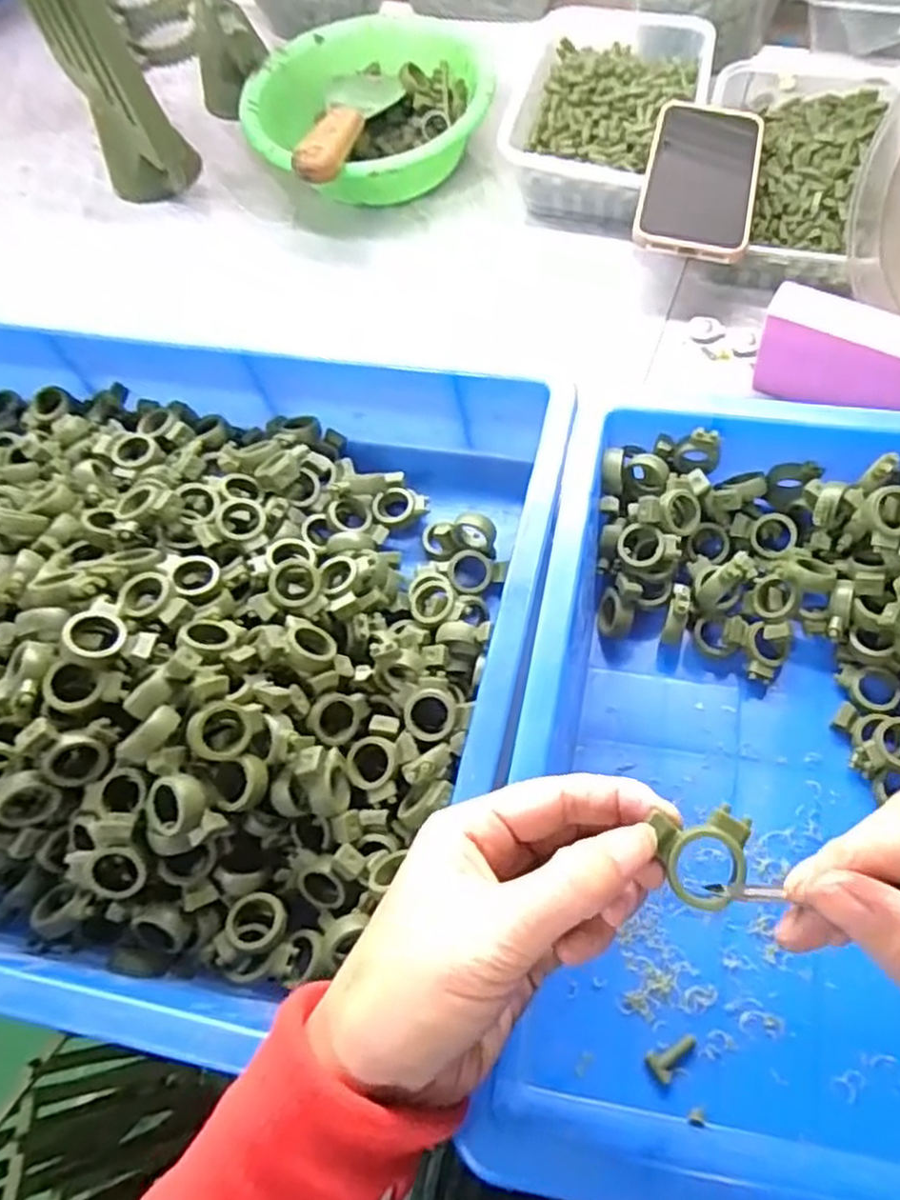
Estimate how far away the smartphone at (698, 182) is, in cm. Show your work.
Edge pixels: (712, 107), (686, 258)
Physical size across the line of sight ≈ 11.0 cm
Size in pixels = √((712 − 686)² + (258 − 107)²) = 153 px
Focal length ≈ 750 px
Distance from the camera = focal length × physical size ÷ size in pixels = 750 × 11.0 ÷ 153 = 53.9 cm
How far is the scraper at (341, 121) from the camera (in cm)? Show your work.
Edge pixels: (388, 75), (301, 178)
Physical size across the line of sight ≈ 10.8 cm
Size in pixels = √((388 − 301)² + (178 − 75)²) = 135 px
Distance from the camera = focal length × physical size ÷ size in pixels = 750 × 10.8 ÷ 135 = 60.0 cm
